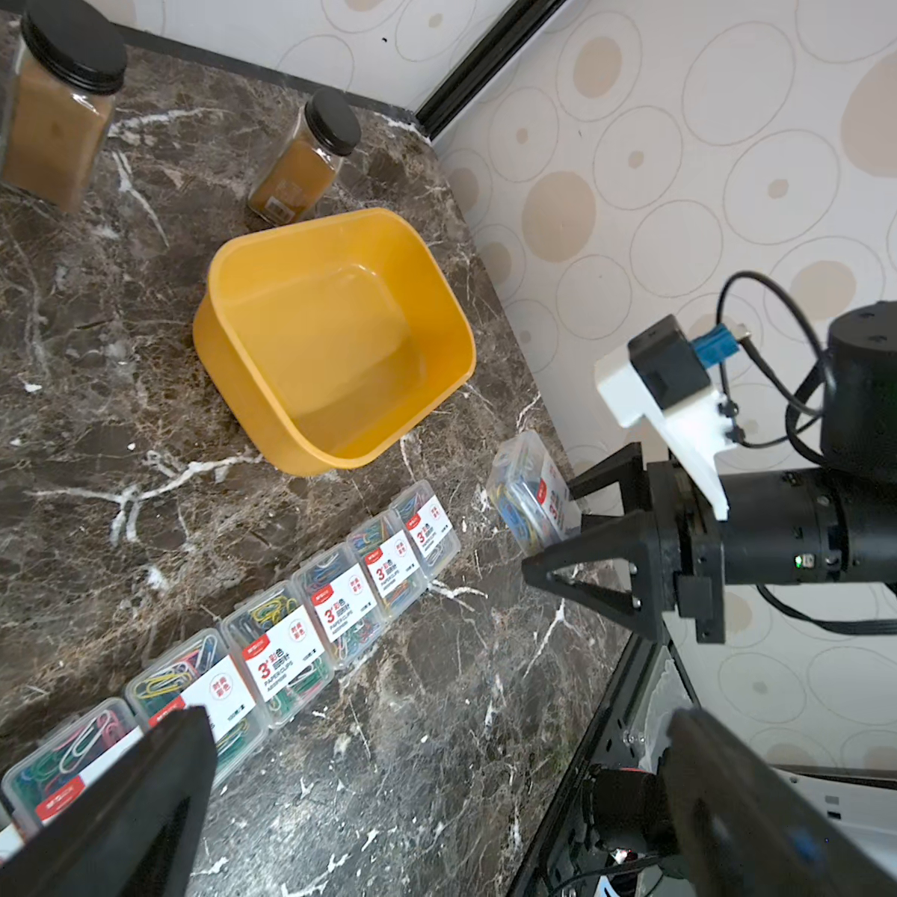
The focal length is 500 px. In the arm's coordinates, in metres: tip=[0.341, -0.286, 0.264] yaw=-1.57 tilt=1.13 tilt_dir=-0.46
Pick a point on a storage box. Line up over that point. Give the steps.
Storage box: pixel (333, 233)
Going straight down, the gripper lands at: (111, 729)
Offset right in the image: about 0.062 m
Offset up in the image: about 0.338 m
Image right, in the arm's axes = (cos(yaw), sin(yaw)) = (cos(-1.57), sin(-1.57)) = (0.001, -1.000)
Image up, in the arm's axes = (-sin(yaw), cos(yaw)) = (1.000, 0.001)
Move = offset right * image right + offset up * image up = 0.062 * (0.001, -1.000) + 0.338 * (1.000, 0.001) = (0.338, -0.062) m
Target = tip + move = (0.341, -0.286) + (0.338, -0.062) = (0.679, -0.348) m
Length of the move = sqrt(0.338^2 + (-0.062)^2) = 0.344 m
Lined up before the move (within 0.02 m)? 0.344 >= 0.02, so no
